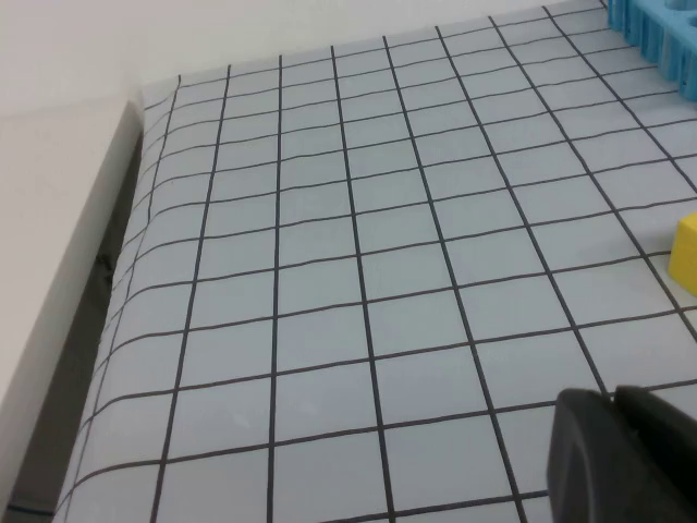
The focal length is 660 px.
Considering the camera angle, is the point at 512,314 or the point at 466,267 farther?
the point at 466,267

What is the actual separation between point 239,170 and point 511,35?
0.260 m

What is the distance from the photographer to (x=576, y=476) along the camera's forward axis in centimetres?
9.8

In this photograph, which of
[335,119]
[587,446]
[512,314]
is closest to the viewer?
[587,446]

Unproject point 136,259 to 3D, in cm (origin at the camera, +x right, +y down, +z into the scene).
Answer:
(-12.4, -0.4, 38.5)

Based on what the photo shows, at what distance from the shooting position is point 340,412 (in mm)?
278

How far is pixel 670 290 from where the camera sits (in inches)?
11.94

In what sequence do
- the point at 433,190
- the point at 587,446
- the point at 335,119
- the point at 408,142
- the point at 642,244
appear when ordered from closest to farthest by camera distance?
the point at 587,446 → the point at 642,244 → the point at 433,190 → the point at 408,142 → the point at 335,119

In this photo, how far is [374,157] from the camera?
0.430 m

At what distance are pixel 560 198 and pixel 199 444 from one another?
0.229 meters

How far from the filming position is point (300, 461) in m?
0.262

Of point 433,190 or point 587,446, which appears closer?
point 587,446

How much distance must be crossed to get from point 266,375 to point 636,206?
8.37 inches

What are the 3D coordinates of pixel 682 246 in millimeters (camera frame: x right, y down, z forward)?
(147, -9, 296)

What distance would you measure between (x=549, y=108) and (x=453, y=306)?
0.651 ft

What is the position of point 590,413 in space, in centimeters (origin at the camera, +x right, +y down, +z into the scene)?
(3.6, 2.2, 10.0)

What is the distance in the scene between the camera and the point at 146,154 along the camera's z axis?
483mm

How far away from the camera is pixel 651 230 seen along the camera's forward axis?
337 mm

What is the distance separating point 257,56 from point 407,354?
37.5 cm

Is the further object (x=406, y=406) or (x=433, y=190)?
(x=433, y=190)

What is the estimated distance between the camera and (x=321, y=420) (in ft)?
0.906

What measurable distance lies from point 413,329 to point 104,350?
6.25 inches

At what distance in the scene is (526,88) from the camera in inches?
18.56
